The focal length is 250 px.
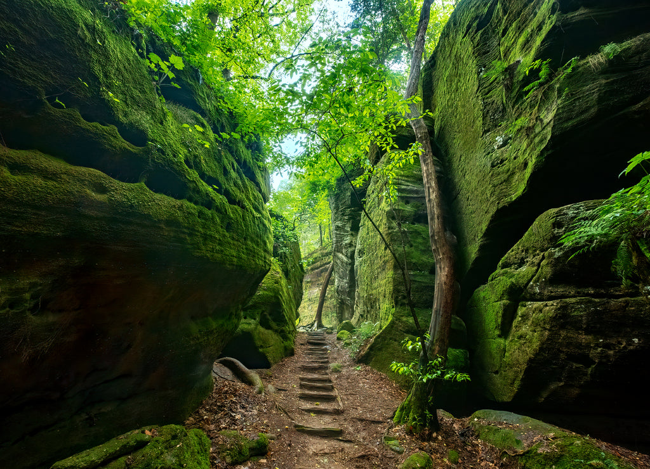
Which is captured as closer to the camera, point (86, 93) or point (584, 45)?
point (86, 93)

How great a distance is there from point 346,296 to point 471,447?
12753mm

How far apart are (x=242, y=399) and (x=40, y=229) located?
17.6 ft

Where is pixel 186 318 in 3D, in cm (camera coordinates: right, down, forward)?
(-265, 162, 476)

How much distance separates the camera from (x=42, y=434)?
9.68ft

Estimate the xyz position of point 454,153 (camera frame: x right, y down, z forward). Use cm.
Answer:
(502, -314, 961)

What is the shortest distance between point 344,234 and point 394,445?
13.7 meters

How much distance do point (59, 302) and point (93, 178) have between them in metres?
1.55

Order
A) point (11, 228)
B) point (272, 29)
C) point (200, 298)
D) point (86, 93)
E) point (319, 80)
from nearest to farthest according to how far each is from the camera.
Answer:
point (11, 228), point (86, 93), point (200, 298), point (319, 80), point (272, 29)

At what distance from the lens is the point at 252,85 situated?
868cm

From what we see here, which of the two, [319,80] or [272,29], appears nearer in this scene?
[319,80]

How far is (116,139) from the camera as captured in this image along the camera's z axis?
3.41m

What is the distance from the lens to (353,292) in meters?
17.3

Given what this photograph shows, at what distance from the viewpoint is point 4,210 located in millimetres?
2348

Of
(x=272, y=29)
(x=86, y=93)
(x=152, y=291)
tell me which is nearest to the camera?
(x=86, y=93)

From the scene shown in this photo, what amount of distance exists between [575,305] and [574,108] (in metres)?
4.04

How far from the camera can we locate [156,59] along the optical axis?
13.1 feet

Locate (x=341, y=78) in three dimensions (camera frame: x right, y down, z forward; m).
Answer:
(0.39, -3.62, 5.75)

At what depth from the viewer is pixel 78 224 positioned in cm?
283

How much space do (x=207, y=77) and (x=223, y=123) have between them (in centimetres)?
101

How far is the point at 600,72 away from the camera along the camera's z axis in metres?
5.00

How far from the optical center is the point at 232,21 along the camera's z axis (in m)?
8.88

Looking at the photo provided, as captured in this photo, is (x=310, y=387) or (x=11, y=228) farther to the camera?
(x=310, y=387)
